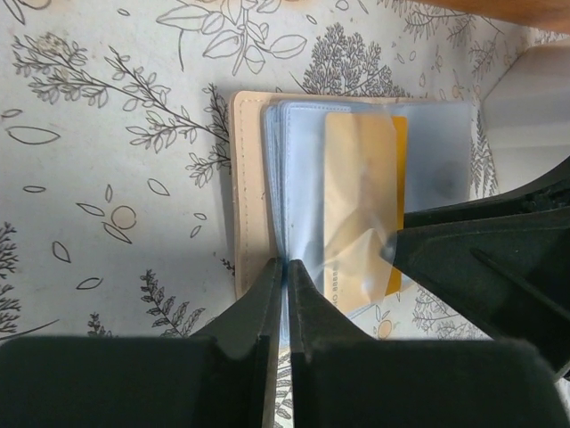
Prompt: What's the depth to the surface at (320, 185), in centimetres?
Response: Roughly 15.4 centimetres.

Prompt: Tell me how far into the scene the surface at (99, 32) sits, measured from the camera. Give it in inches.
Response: Roughly 4.3 inches.

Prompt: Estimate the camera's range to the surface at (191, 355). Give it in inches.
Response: Roughly 1.3 inches.

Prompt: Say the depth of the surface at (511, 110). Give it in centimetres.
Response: Roughly 25.4 centimetres.

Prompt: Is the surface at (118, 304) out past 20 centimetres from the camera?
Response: No.

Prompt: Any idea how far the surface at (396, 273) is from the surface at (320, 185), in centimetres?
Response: Roughly 7.4 centimetres.

